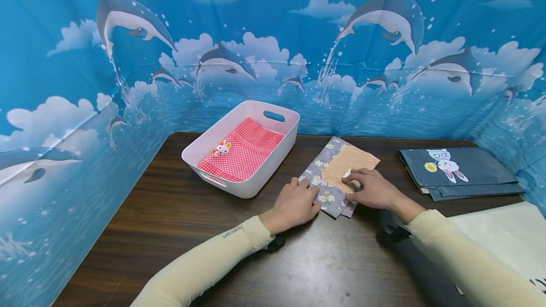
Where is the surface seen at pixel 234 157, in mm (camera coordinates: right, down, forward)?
(-136, 20, 607)

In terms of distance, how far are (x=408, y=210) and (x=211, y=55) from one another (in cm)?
58.0

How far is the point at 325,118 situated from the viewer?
670mm

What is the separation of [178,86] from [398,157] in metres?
0.69

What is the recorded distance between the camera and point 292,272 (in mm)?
408

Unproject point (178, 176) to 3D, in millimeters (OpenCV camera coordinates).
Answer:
(-301, 82, 603)

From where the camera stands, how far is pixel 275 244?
0.41m

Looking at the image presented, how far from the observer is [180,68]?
540mm

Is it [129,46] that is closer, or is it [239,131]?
[129,46]

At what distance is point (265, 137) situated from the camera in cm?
67.9

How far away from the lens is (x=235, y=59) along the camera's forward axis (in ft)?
1.73

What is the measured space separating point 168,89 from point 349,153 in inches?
22.72

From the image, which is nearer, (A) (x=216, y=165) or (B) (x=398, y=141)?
(A) (x=216, y=165)

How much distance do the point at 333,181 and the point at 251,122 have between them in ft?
1.12

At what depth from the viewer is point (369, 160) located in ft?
1.92

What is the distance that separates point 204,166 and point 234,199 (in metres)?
0.13

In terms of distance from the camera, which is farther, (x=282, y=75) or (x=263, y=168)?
(x=282, y=75)

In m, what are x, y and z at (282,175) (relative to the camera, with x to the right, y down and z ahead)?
(0.009, 0.075, 0.570)

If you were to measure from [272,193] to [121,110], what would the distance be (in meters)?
0.43

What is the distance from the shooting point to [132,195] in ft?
1.83

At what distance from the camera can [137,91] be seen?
0.54 metres
